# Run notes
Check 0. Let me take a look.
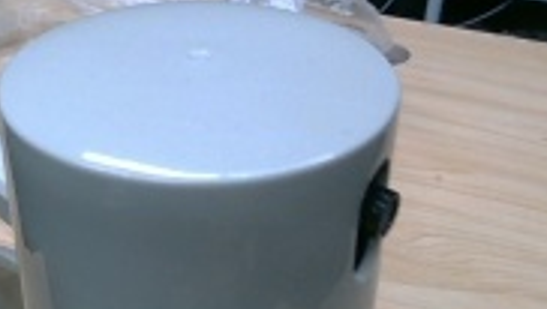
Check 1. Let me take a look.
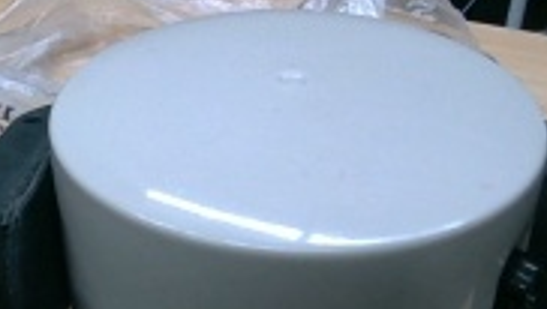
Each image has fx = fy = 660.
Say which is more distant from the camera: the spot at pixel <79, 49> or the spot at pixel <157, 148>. the spot at pixel <79, 49>
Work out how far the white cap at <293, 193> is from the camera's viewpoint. roughly 2.1 inches
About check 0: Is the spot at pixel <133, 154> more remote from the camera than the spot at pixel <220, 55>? no
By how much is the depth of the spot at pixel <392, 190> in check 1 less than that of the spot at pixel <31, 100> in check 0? 1.1 inches
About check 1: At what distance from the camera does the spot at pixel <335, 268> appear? roughly 2.0 inches
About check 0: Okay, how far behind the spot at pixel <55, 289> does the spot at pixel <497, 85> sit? roughly 16.9 inches
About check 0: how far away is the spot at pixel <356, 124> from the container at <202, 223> roughly 0.9 inches
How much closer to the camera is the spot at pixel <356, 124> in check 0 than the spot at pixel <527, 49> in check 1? 18.3 inches
